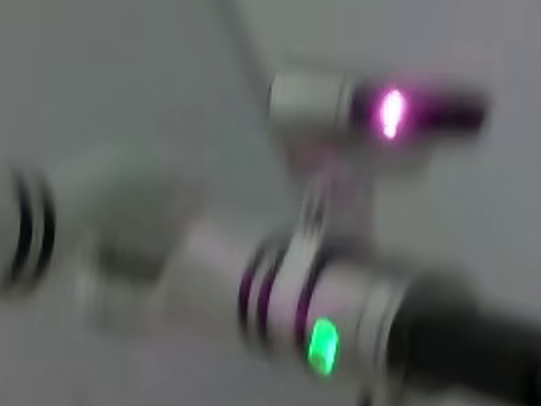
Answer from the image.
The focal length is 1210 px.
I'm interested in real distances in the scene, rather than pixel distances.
the spot at pixel x=27, y=159 to the spot at pixel x=27, y=83 dist - 8 centimeters
the spot at pixel x=427, y=228 camera depth - 111 centimeters
the spot at pixel x=270, y=204 depth value - 133 centimeters
camera range to the spot at pixel x=27, y=83 - 124 centimeters
sensor-to-spot at pixel x=194, y=91 distance - 129 centimeters
